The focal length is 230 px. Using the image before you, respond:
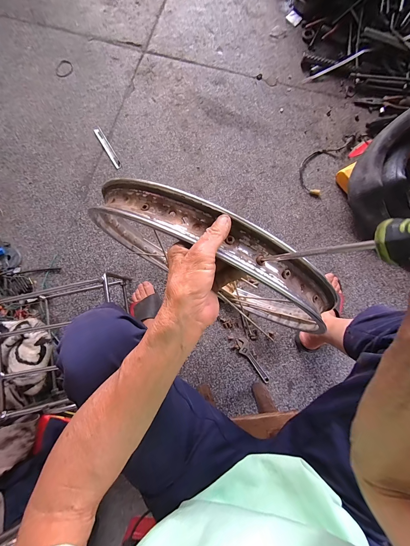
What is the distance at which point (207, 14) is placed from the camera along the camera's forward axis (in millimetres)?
897

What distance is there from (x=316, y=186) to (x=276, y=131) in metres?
0.24

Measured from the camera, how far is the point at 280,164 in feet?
2.58

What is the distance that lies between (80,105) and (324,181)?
88.4 centimetres

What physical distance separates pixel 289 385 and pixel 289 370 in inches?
1.66

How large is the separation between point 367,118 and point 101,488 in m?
1.16

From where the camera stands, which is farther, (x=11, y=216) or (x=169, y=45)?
(x=169, y=45)

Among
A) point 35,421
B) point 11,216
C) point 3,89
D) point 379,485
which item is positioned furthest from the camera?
point 3,89

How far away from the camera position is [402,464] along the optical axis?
0.19m

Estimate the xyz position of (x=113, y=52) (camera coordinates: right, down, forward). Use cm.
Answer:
(-33.7, -81.7, 85.9)

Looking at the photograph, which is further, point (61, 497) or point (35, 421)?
point (35, 421)

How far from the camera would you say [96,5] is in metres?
0.90

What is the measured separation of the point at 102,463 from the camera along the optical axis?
20.8 centimetres

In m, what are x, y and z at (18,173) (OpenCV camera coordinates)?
(-0.617, -0.329, 0.768)

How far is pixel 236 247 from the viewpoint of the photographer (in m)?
0.26

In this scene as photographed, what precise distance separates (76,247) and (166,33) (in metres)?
0.88

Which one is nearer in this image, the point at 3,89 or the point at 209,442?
the point at 209,442

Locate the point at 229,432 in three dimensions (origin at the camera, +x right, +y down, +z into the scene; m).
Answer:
(0.041, 0.266, 0.386)

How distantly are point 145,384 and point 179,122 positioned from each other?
2.830 ft

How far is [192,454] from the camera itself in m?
0.32

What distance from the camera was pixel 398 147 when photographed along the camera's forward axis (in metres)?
0.71

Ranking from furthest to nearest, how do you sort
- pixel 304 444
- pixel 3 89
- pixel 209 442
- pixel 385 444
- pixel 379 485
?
pixel 3 89 → pixel 304 444 → pixel 209 442 → pixel 379 485 → pixel 385 444

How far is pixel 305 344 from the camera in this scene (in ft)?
2.04
